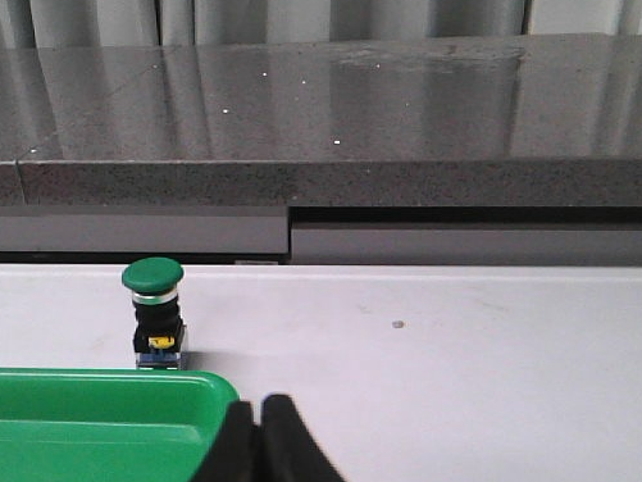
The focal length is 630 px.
the green cap distance along gripper axis (centimetres)	26.6
end effector lateral offset to the green cap (centimetres; count right as positive)	-6.9
